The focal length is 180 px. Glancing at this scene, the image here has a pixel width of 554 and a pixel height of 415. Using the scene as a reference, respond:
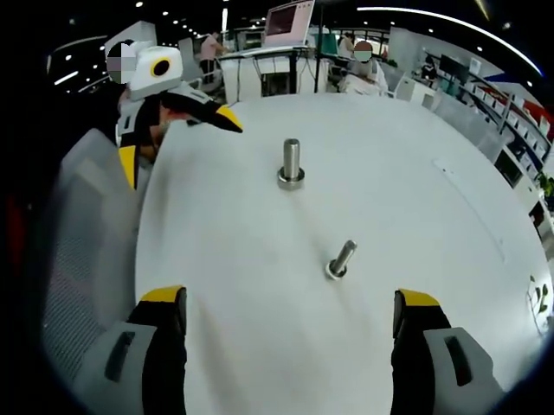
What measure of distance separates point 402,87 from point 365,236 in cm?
335.7

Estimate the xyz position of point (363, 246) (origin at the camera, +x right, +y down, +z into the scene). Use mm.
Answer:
(89, 39, 188)

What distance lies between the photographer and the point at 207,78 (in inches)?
83.44

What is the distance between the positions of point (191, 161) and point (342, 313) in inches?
12.78

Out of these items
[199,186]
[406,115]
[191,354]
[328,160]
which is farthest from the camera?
[406,115]

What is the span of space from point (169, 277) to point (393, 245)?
258mm

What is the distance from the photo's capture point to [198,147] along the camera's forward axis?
1.063 ft

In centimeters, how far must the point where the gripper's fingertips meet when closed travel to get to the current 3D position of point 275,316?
3.9

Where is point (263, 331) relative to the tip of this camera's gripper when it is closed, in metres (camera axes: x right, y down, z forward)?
(-0.021, 0.044, 0.012)

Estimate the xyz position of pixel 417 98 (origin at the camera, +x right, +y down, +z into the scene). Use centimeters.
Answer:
(231.3, -195.8, 205.0)

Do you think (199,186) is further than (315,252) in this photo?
Yes

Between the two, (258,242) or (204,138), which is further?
(204,138)

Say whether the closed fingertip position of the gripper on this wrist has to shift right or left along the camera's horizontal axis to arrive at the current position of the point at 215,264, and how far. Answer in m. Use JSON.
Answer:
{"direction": "left", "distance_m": 0.074}

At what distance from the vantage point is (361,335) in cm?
12.9

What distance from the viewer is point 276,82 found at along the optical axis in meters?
1.777

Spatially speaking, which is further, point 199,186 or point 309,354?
point 199,186

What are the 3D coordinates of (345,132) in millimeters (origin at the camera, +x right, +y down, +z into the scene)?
(134, -169, 351)

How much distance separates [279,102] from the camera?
18.66 inches

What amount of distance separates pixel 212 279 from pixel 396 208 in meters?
0.245

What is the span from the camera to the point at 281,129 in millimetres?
354

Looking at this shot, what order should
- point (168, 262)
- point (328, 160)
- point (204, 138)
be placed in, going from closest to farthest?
point (168, 262), point (328, 160), point (204, 138)

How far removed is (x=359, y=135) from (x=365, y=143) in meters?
0.032

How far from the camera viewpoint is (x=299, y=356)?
122 millimetres

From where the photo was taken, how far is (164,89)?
165 mm

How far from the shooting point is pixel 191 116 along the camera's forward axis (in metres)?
0.203

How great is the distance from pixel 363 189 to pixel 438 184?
18.5 cm

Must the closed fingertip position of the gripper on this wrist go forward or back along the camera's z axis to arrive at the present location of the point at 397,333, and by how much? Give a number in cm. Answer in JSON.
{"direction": "back", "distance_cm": 6.7}
